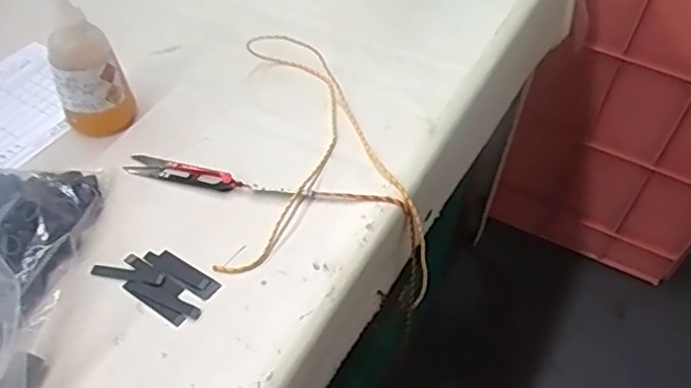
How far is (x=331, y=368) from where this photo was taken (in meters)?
0.584

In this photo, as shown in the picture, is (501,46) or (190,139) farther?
(501,46)

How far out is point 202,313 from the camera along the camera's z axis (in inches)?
20.11

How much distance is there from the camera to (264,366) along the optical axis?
0.480 m

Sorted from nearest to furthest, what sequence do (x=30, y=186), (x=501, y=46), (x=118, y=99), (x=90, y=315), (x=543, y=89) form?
1. (x=90, y=315)
2. (x=30, y=186)
3. (x=118, y=99)
4. (x=501, y=46)
5. (x=543, y=89)

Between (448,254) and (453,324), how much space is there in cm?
14.7

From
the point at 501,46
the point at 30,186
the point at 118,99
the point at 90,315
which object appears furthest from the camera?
the point at 501,46

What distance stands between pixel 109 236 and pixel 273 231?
0.140 metres

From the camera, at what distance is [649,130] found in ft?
3.921

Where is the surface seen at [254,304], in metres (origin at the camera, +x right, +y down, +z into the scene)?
(-0.071, 0.087, 0.516)

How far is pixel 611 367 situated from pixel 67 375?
129.9cm

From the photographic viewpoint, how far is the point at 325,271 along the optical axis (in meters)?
0.535

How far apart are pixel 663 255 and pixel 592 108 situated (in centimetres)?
37.1

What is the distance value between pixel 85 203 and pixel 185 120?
0.148m

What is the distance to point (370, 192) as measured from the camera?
1.932 ft

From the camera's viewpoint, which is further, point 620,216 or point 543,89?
point 620,216

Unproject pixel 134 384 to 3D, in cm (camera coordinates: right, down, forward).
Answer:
(-15.1, 13.7, 47.5)

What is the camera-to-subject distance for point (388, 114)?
66.4 cm

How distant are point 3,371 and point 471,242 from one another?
1117 mm

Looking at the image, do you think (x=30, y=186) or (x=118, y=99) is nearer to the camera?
(x=30, y=186)

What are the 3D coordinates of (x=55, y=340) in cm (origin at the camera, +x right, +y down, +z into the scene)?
(-21.7, 10.9, 49.4)

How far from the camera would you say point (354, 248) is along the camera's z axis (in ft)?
1.797

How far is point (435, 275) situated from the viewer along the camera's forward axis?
1.411 meters
